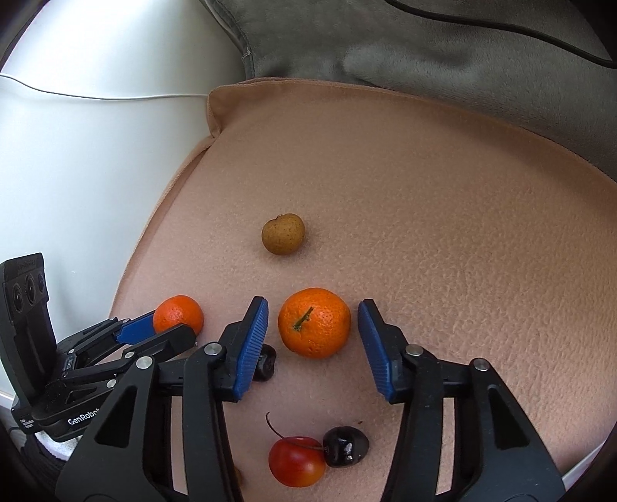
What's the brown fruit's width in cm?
2.8

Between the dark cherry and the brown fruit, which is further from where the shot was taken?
brown fruit

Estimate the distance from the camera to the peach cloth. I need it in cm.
11.2

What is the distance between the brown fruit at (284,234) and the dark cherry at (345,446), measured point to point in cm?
12.2

